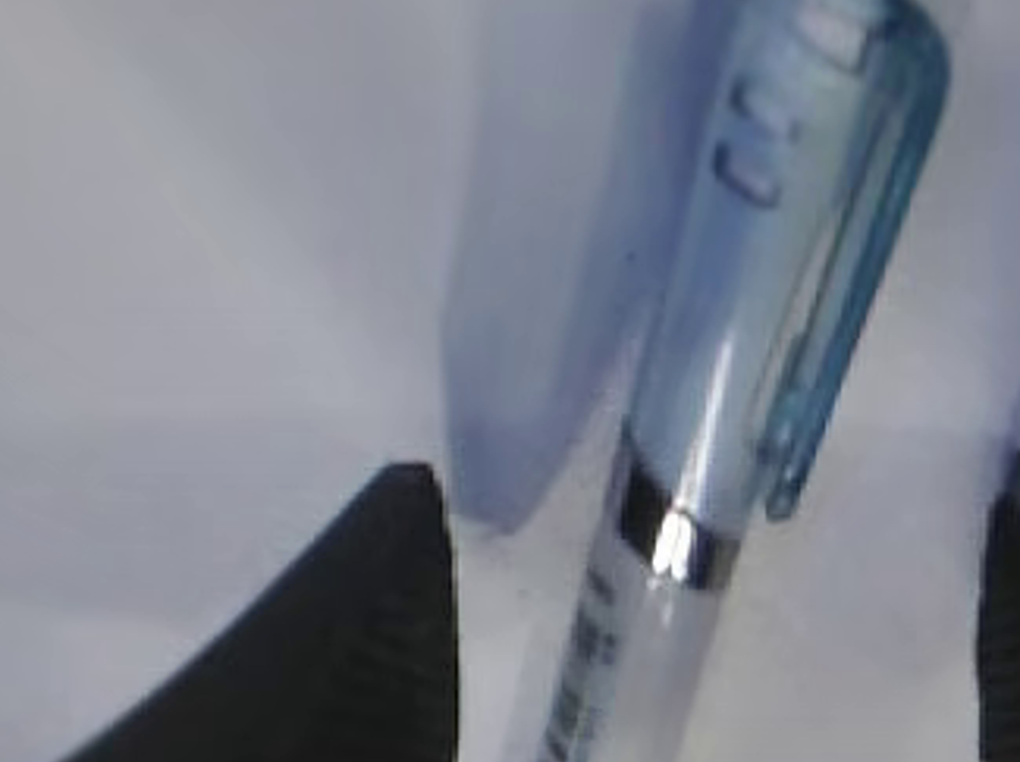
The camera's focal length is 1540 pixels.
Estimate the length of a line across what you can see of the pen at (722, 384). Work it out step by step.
True size ≈ 1.4 cm
Opposite edges: (643, 364), (828, 413)
Apparent size = √((828 - 643)² + (413 - 364)²) = 191 px
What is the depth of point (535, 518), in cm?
12.8
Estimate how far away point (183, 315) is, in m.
0.125
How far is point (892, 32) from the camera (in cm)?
10.2
